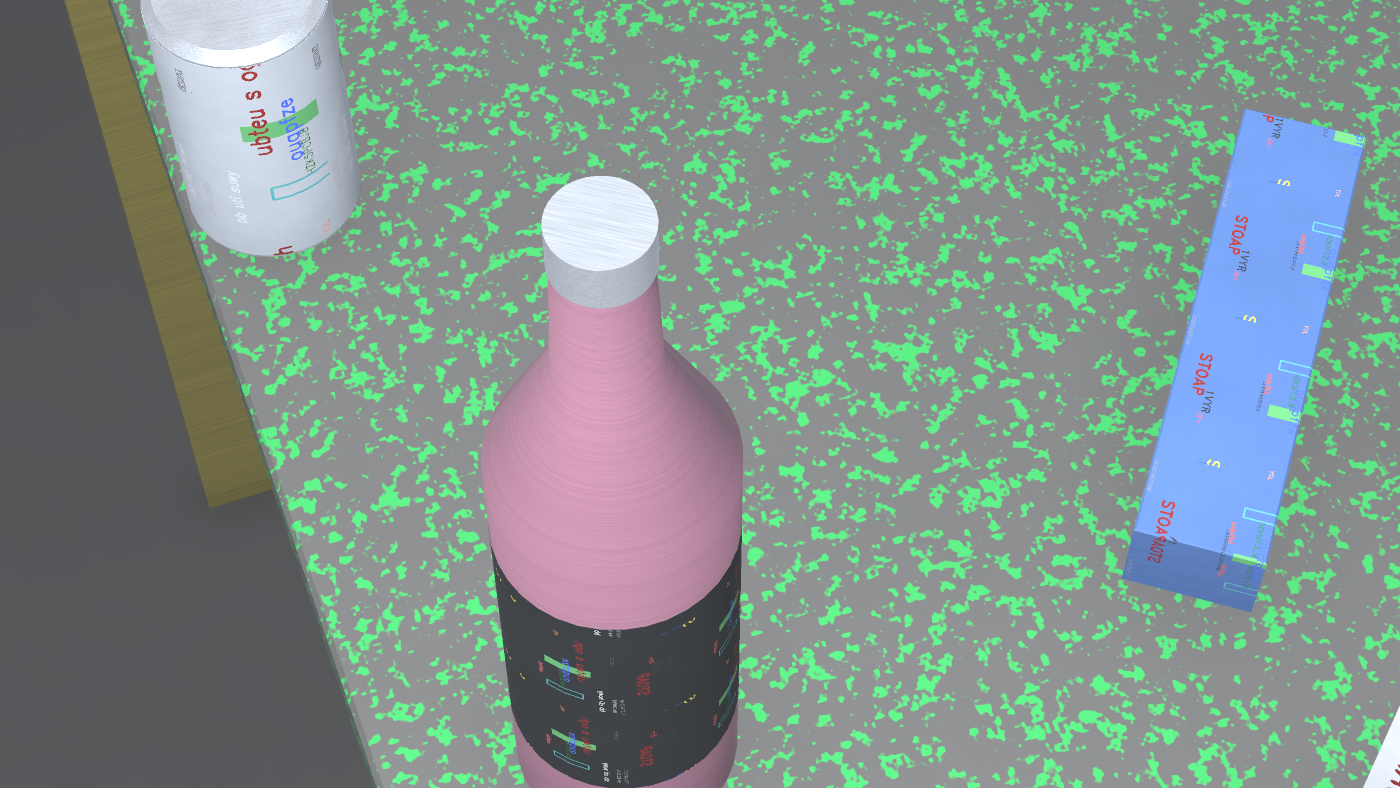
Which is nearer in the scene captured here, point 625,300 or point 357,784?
point 625,300

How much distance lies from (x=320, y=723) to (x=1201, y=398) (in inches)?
38.99

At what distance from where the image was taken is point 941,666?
102.0 centimetres

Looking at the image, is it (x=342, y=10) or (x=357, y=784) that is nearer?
(x=342, y=10)

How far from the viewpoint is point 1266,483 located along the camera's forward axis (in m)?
1.017

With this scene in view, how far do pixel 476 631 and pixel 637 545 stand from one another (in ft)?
0.708

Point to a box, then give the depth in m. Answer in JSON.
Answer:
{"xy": [1245, 362], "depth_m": 1.044}

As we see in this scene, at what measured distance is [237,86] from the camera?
1021mm

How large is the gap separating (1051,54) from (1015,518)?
0.702 feet

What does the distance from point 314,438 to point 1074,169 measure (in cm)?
31.0

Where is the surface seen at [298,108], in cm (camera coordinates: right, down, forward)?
(-14.3, -10.1, 104.3)

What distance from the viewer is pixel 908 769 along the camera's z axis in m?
0.999

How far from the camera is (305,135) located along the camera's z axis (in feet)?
3.468

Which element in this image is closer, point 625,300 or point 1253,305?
point 625,300

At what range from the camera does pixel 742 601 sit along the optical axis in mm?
1033

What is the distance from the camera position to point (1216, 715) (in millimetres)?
1009

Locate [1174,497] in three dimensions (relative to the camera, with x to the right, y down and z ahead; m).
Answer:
(0.164, 0.036, 1.014)

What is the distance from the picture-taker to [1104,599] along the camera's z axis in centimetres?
103.4
